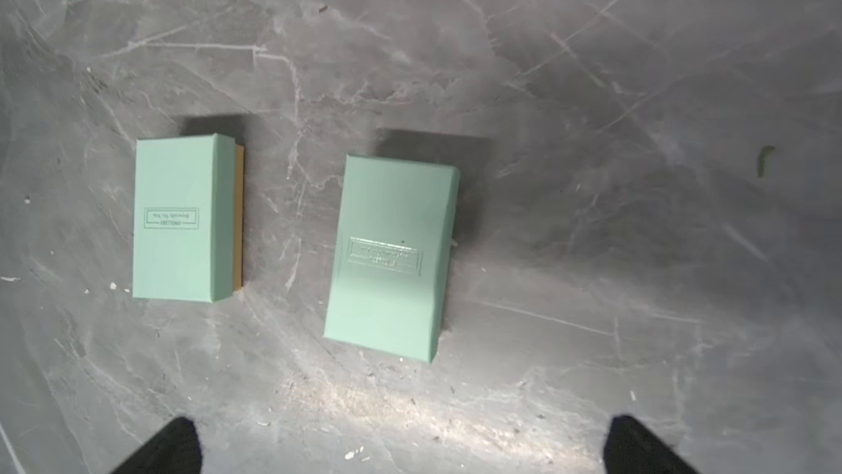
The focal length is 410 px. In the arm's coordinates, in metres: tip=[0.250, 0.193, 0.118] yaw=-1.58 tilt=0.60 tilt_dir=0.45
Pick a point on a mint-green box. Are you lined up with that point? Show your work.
Mint-green box: at (391, 263)
Going straight down, the gripper lands at: (458, 335)
Error right in the picture ≈ -0.025 m
Error up in the picture ≈ 0.033 m
Picture right, in the arm's axes = (cos(yaw), sin(yaw)) = (cos(-1.58), sin(-1.58)) = (-0.009, -1.000)
Picture up, in the arm's axes = (-sin(yaw), cos(yaw)) = (1.000, -0.009)
Move = error right × picture right + error up × picture up = -0.025 × (-0.009, -1.000) + 0.033 × (1.000, -0.009) = (0.033, 0.025) m
New position = tip + move = (0.250, 0.193) + (0.033, 0.025) = (0.283, 0.218) m
Length of the move = √(0.033² + 0.025²) = 0.041 m
Lined up (within 0.02 m)? 0.041 ≥ 0.02, so no
